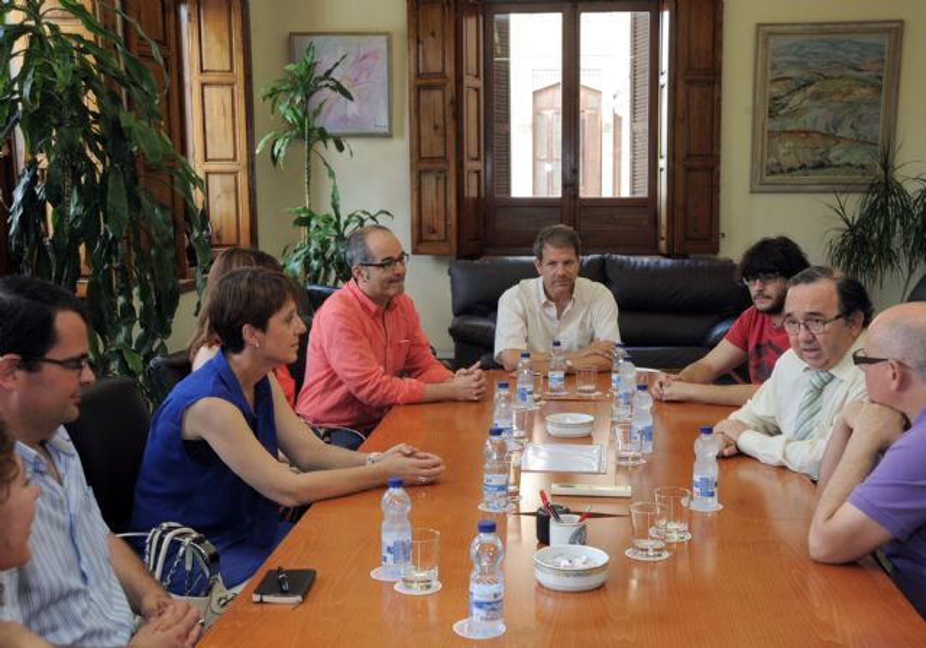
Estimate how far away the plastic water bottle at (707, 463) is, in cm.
208.6
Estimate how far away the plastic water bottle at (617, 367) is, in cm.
333.9
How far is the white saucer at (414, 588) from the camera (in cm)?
164.1
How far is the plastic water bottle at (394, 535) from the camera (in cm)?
171.5
